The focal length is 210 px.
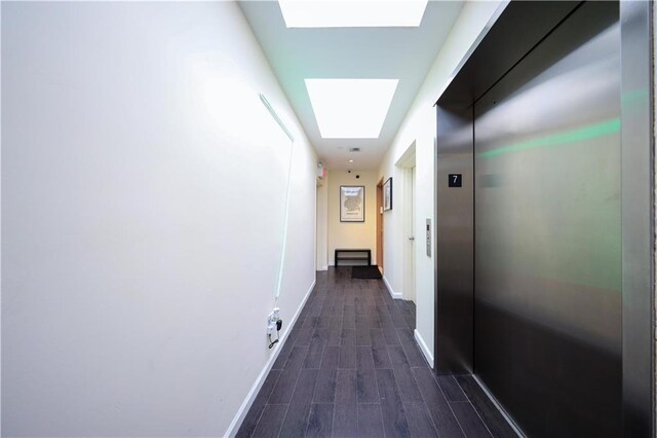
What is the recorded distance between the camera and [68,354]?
0.54 metres

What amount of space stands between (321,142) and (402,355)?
3.12 meters

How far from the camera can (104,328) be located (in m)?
0.61

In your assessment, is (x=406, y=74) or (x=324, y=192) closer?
(x=406, y=74)

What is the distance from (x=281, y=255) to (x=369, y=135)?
235 centimetres

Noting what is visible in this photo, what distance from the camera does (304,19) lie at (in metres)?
1.40

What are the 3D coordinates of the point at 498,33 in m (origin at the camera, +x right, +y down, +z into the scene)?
(0.88, -0.96, 1.06)

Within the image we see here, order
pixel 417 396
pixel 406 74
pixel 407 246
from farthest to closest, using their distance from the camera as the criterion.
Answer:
pixel 407 246
pixel 406 74
pixel 417 396

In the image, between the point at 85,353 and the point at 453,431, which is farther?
the point at 453,431

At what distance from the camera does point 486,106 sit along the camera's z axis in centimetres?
152

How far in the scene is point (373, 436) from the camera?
3.99 ft

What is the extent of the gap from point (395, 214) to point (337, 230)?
236 centimetres

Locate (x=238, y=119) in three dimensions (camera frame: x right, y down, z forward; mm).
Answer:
(-572, -631, 1310)

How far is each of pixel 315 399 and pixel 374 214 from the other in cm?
443

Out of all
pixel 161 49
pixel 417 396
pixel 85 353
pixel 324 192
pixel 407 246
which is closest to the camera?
pixel 85 353

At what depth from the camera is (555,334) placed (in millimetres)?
1043

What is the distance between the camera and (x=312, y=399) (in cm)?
146

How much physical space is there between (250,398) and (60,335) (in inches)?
50.9

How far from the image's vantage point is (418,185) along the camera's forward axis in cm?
215

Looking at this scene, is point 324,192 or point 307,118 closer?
point 307,118

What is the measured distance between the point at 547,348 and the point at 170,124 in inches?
82.7

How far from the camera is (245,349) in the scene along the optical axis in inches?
54.1

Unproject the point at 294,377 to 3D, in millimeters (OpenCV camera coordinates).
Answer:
(-279, 1286, 1667)
